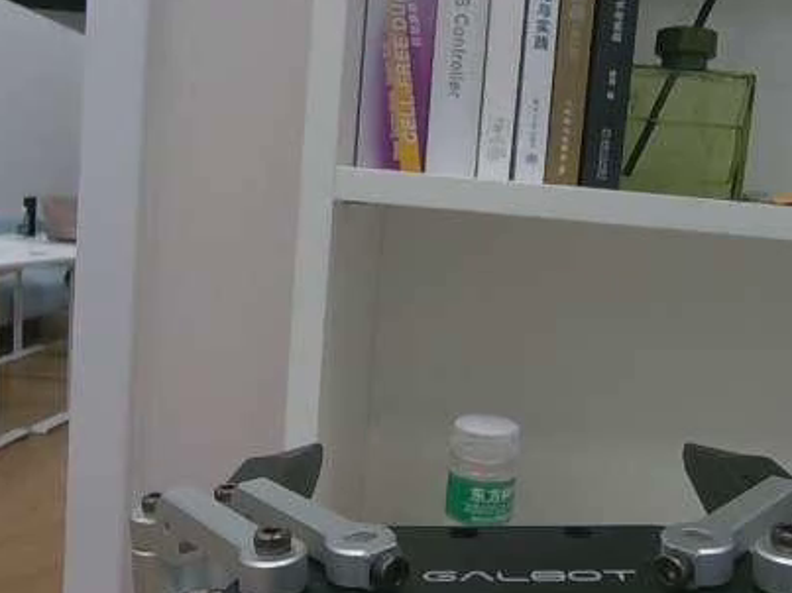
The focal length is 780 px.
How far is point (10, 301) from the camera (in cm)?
405.7
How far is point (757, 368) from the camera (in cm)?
66.4
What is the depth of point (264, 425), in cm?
68.3
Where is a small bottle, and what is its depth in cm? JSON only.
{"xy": [486, 438], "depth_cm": 44.9}
